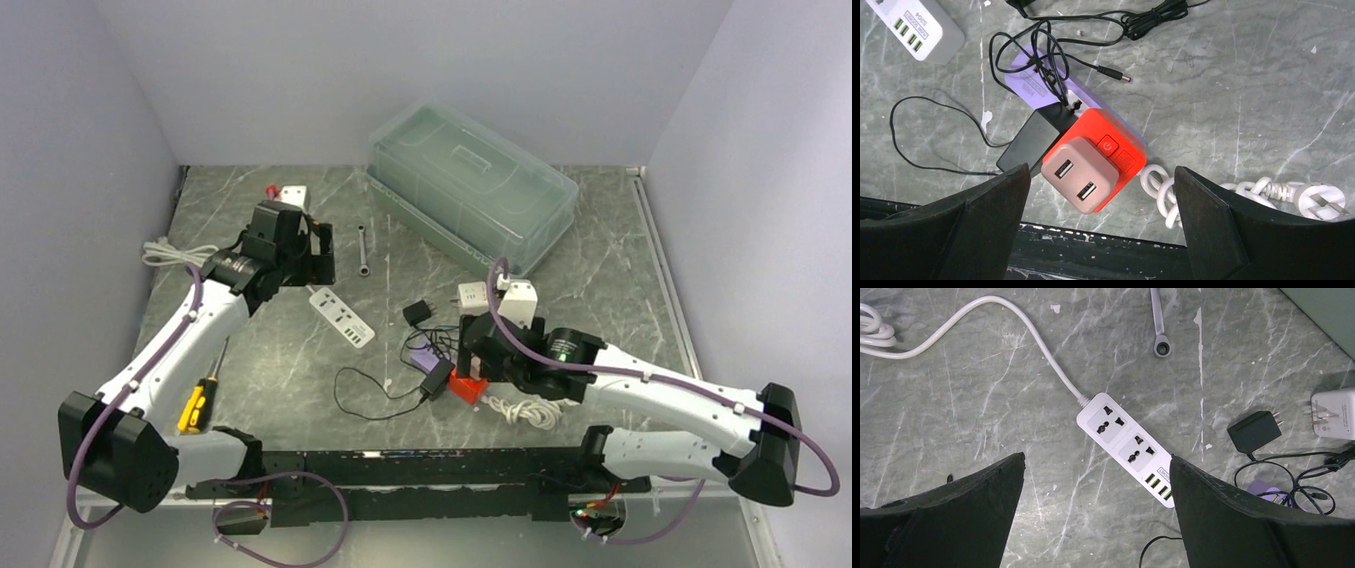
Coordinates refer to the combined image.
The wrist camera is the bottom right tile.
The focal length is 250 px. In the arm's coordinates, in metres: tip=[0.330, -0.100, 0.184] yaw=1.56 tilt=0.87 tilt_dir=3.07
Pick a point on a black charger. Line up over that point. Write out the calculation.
Black charger: pixel (1255, 431)
Going straight down, the gripper lands at: (1092, 440)
Offset right in the picture ≈ 0.197 m
Offset up in the picture ≈ 0.015 m
Picture right, in the arm's axes = (cos(yaw), sin(yaw)) = (cos(1.56), sin(1.56)) = (0.011, 1.000)
Picture up, in the arm's axes = (-sin(yaw), cos(yaw)) = (-1.000, 0.011)
Move = offset right * picture right + offset up * picture up = 0.197 * (0.011, 1.000) + 0.015 * (-1.000, 0.011) = (-0.013, 0.197) m
Goal = tip + move = (0.330, -0.100) + (-0.013, 0.197) = (0.317, 0.097) m
Distance to move = sqrt((-0.013)^2 + 0.197^2) = 0.197 m
Lined up to begin with (within 0.02 m)? 0.197 >= 0.02, so no
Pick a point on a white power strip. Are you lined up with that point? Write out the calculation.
White power strip: pixel (1128, 448)
Going straight down, the gripper lands at: (1092, 440)
Offset right in the picture ≈ 0.042 m
Offset up in the picture ≈ -0.007 m
Picture right, in the arm's axes = (cos(yaw), sin(yaw)) = (cos(1.56), sin(1.56)) = (0.011, 1.000)
Picture up, in the arm's axes = (-sin(yaw), cos(yaw)) = (-1.000, 0.011)
Move = offset right * picture right + offset up * picture up = 0.042 * (0.011, 1.000) + (-0.007) * (-1.000, 0.011) = (0.007, 0.042) m
Goal = tip + move = (0.330, -0.100) + (0.007, 0.042) = (0.337, -0.058) m
Distance to move = sqrt(0.007^2 + 0.042^2) = 0.043 m
Lined up (within 0.02 m)? 0.043 >= 0.02, so no
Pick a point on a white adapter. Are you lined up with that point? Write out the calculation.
White adapter: pixel (1335, 413)
Going straight down, the gripper lands at: (1092, 440)
Offset right in the picture ≈ 0.288 m
Offset up in the picture ≈ 0.037 m
Picture right, in the arm's axes = (cos(yaw), sin(yaw)) = (cos(1.56), sin(1.56)) = (0.011, 1.000)
Picture up, in the arm's axes = (-sin(yaw), cos(yaw)) = (-1.000, 0.011)
Move = offset right * picture right + offset up * picture up = 0.288 * (0.011, 1.000) + 0.037 * (-1.000, 0.011) = (-0.034, 0.288) m
Goal = tip + move = (0.330, -0.100) + (-0.034, 0.288) = (0.296, 0.188) m
Distance to move = sqrt((-0.034)^2 + 0.288^2) = 0.290 m
Lined up (within 0.02 m)? 0.290 >= 0.02, so no
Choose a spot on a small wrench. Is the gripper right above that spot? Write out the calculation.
Small wrench: pixel (1158, 323)
Going straight down, the gripper lands at: (1092, 440)
Offset right in the picture ≈ 0.079 m
Offset up in the picture ≈ 0.146 m
Picture right, in the arm's axes = (cos(yaw), sin(yaw)) = (cos(1.56), sin(1.56)) = (0.011, 1.000)
Picture up, in the arm's axes = (-sin(yaw), cos(yaw)) = (-1.000, 0.011)
Move = offset right * picture right + offset up * picture up = 0.079 * (0.011, 1.000) + 0.146 * (-1.000, 0.011) = (-0.145, 0.081) m
Goal = tip + move = (0.330, -0.100) + (-0.145, 0.081) = (0.185, -0.019) m
Distance to move = sqrt((-0.145)^2 + 0.081^2) = 0.166 m
Lined up (within 0.02 m)? 0.166 >= 0.02, so no
